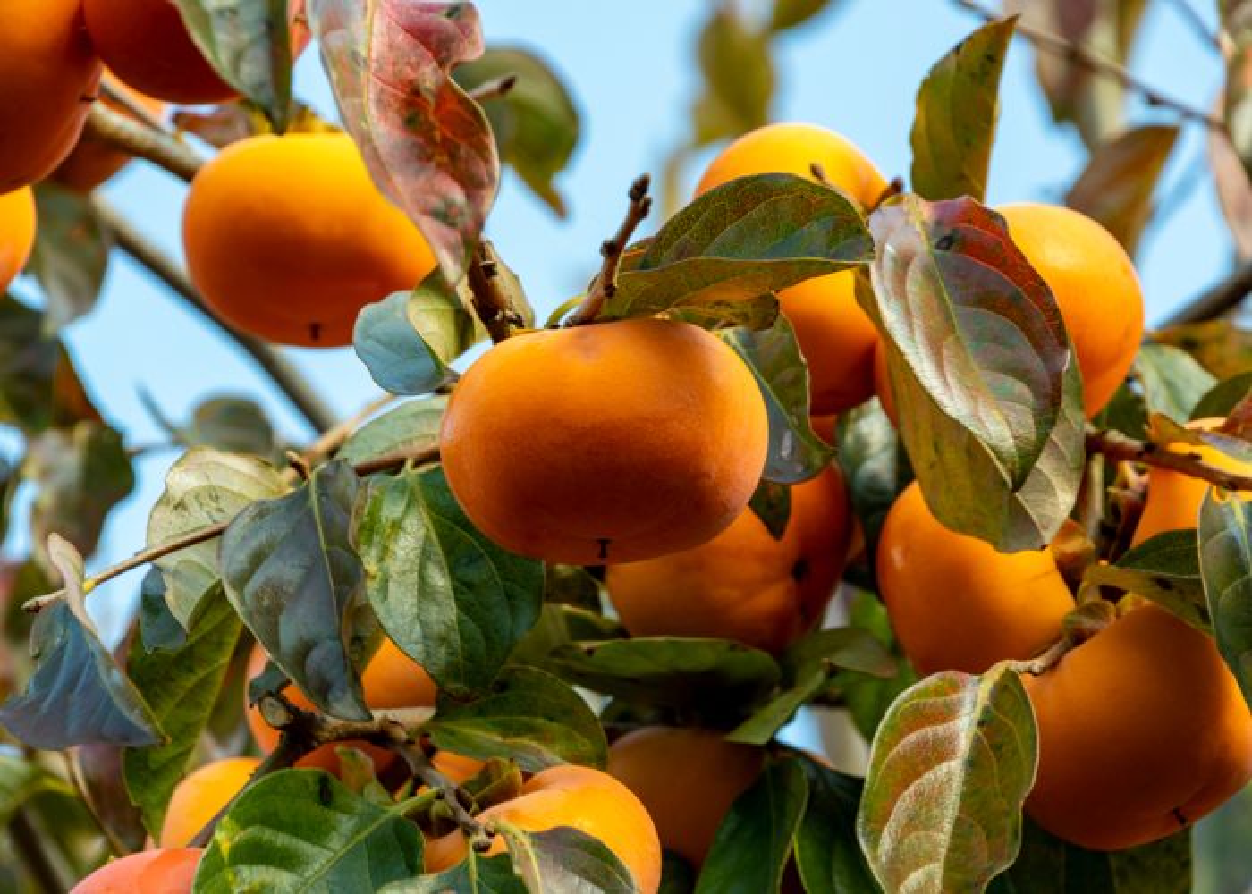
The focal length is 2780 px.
How far is the fruit stem at [614, 254] located from the ripe orange fruit at [605, 440], in cm?
It's about 4.7 centimetres.
Is the green leaf at [979, 372] more than 100 centimetres from where the picture was taken? Answer yes or no.
No
How much distance separates the camera from the fruit stem at [614, 254], in cm?
It's about 60.3 centimetres away.
Depth to the ripe orange fruit at [605, 440], please. (in cm)
I'd estimate 57.9 centimetres.
Give the depth of the shaded leaf at [303, 585] relative to the camera. (in cm)
Roughly 61.4 centimetres from the viewpoint.
Depth of the point at [86, 710] from the viewer, in cm?
Somewhere near 58.7 centimetres.
